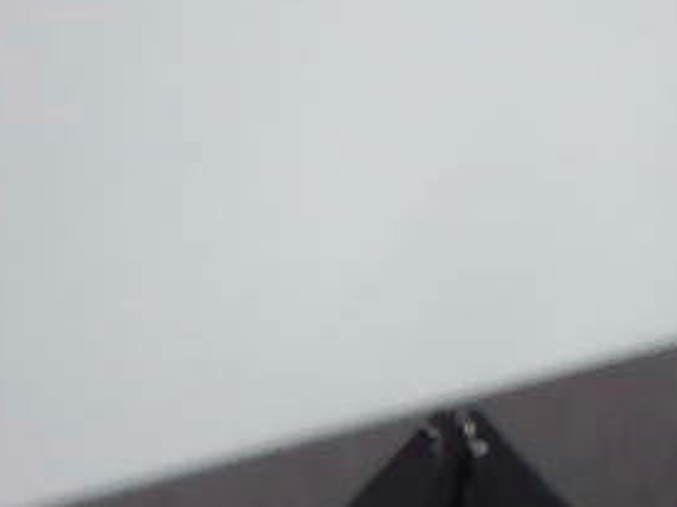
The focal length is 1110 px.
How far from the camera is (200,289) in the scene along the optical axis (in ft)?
2.706

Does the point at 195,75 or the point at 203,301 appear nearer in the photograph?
the point at 195,75

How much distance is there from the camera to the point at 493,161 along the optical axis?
2.683 feet

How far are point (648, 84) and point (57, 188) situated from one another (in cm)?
42.9

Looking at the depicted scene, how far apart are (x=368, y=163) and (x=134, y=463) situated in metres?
0.285

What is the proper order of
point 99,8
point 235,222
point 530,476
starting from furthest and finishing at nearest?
point 235,222
point 99,8
point 530,476

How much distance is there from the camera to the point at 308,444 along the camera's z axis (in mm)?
861

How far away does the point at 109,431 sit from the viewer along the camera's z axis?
2.786 feet

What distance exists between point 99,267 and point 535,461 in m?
0.334

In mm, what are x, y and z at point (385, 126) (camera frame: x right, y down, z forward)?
(33, -91, 800)

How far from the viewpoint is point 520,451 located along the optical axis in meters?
0.783

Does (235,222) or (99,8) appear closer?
(99,8)

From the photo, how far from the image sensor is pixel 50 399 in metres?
0.836

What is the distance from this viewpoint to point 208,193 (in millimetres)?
803

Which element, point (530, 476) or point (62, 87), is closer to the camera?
point (530, 476)

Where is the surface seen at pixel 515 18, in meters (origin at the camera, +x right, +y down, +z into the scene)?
(0.126, -0.168, 0.783)

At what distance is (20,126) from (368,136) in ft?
0.766

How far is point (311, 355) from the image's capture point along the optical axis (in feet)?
2.798

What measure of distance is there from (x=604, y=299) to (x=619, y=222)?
65 mm

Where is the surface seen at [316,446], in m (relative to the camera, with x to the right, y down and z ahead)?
(-0.016, 0.146, 0.854)

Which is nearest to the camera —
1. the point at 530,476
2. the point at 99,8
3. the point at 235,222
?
the point at 530,476

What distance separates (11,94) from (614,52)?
42.0 cm

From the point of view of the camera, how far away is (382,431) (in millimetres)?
852
